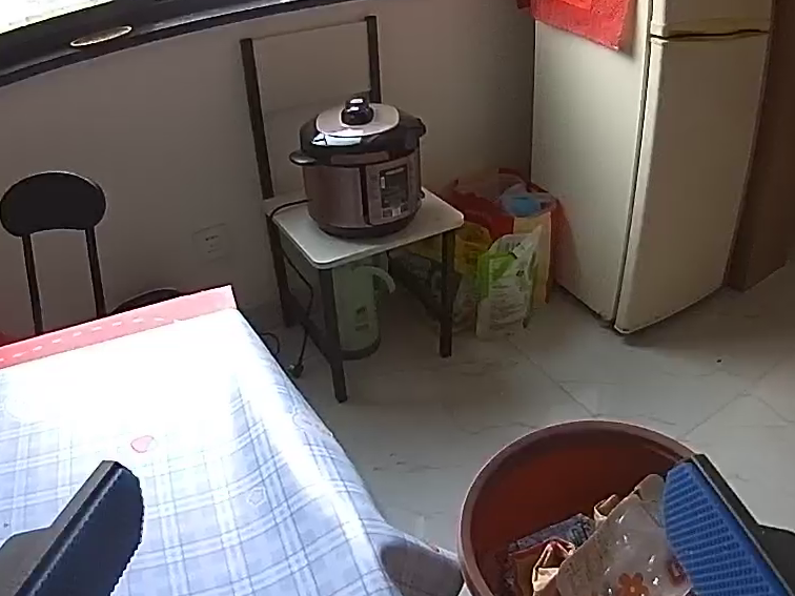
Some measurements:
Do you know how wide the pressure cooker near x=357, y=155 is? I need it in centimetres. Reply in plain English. The pressure cooker near x=357, y=155 is roughly 27.1 centimetres across.
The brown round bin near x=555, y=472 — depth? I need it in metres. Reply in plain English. Seen from the camera, the brown round bin near x=555, y=472 lies at a depth of 0.613 metres.
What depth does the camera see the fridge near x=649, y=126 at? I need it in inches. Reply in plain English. Along the camera's viewing axis, the fridge near x=649, y=126 is 56.1 inches out.
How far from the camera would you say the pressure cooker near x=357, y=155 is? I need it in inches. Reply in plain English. The range from the camera to the pressure cooker near x=357, y=155 is 52.7 inches.
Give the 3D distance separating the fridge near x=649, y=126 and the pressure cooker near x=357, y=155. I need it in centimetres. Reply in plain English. The Euclidean distance from the fridge near x=649, y=126 to the pressure cooker near x=357, y=155 measures 69.4 centimetres.
